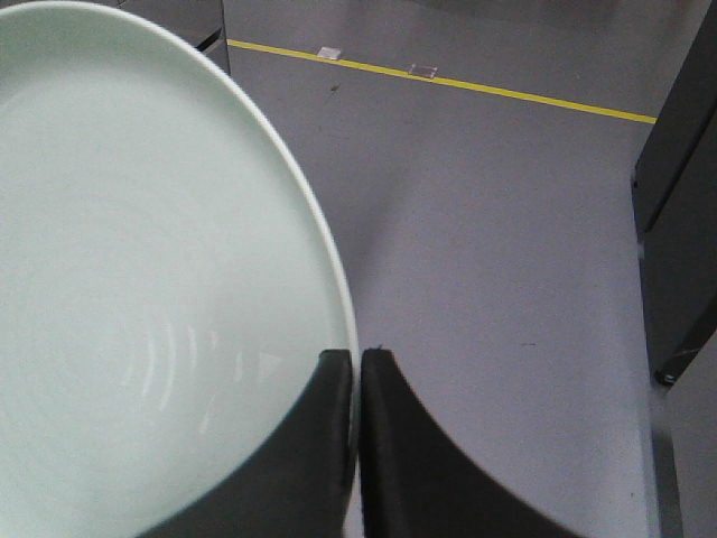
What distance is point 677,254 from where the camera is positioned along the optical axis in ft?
4.469

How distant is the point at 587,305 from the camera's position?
4.959 feet

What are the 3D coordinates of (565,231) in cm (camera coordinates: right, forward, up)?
(65.0, 173.5, 5.9)

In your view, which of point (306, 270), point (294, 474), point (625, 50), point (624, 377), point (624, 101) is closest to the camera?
point (294, 474)

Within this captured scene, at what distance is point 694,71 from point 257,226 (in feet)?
5.803

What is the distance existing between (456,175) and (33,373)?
1844 millimetres

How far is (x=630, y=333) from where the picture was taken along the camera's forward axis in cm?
144.6

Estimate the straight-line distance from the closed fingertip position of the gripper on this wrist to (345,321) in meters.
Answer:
0.017

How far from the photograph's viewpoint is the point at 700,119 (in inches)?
55.61

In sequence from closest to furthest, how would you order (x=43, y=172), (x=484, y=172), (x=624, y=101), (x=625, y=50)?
(x=43, y=172)
(x=484, y=172)
(x=624, y=101)
(x=625, y=50)

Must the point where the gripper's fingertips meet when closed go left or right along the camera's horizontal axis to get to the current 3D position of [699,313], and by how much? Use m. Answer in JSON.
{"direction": "right", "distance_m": 0.708}

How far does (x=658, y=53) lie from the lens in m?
2.791

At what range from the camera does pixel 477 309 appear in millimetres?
1481

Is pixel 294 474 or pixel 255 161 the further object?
pixel 255 161

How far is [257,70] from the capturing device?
7.958 ft

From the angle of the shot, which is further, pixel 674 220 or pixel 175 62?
pixel 674 220

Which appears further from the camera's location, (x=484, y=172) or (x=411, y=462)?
(x=484, y=172)

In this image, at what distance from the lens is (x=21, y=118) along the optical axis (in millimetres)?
165

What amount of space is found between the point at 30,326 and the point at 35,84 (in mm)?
71

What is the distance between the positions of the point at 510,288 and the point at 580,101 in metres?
1.229

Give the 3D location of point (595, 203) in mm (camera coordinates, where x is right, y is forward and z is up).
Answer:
(792, 1849, 157)

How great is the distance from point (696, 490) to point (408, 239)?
3.069 ft

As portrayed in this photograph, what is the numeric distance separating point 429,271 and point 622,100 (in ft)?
4.699

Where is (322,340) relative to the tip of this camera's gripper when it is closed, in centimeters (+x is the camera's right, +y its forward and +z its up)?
(-0.9, 2.1, 0.7)

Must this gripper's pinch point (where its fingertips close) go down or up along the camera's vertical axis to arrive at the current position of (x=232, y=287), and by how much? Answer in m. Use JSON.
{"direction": "up", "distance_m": 0.020}

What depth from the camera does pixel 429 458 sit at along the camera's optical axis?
0.251ft

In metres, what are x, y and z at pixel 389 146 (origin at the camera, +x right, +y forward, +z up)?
(0.119, 2.040, 0.385)
